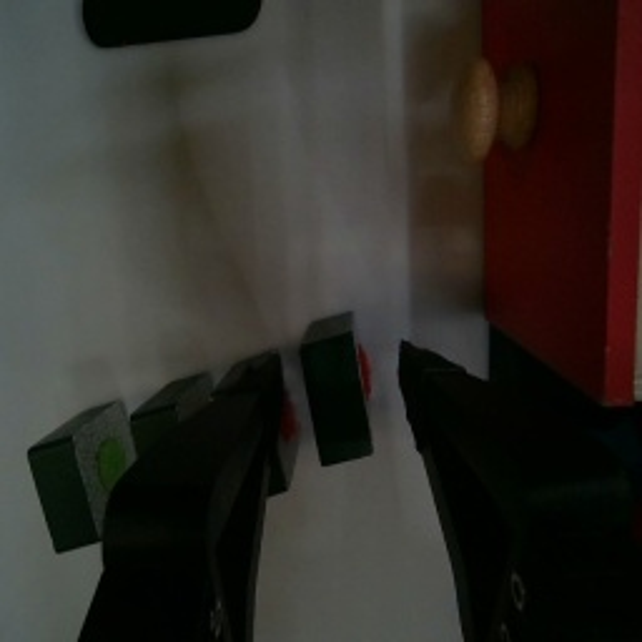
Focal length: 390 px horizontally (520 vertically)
the surface at 512,78 or the surface at 71,470 nearer to camera
the surface at 512,78

At what distance from the camera does the surface at 299,48 appear? No need to be exact.
about 6 inches

Judging from the image, how far is the surface at 517,179 from the surface at 299,48? No need to be exact.
about 4 inches

